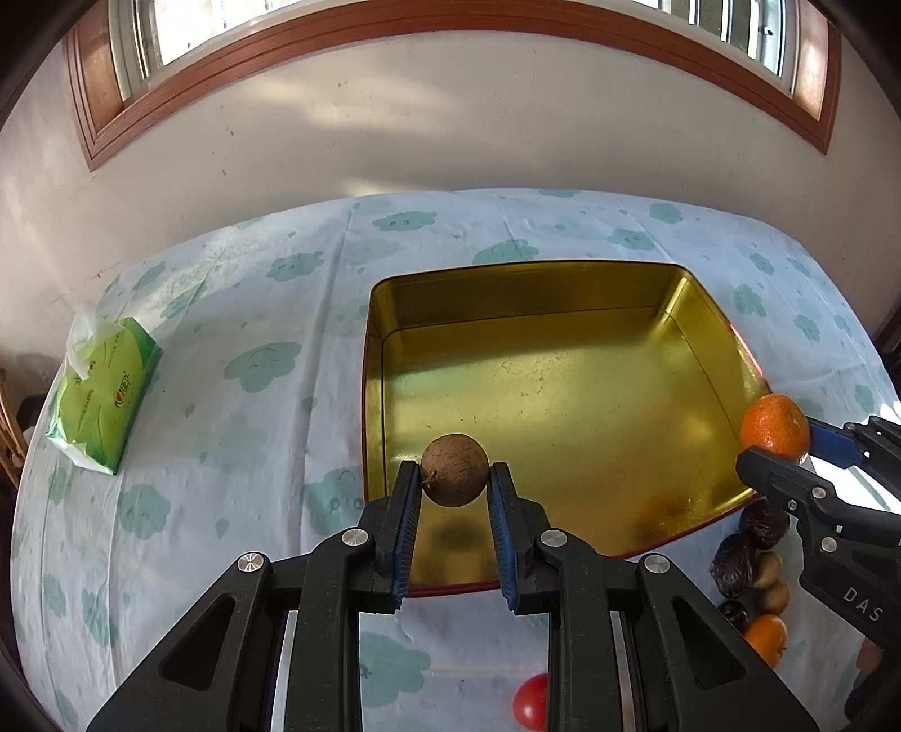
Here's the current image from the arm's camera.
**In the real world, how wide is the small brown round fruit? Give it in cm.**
around 2.3 centimetres

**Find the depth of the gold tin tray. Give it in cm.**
around 23.0 centimetres

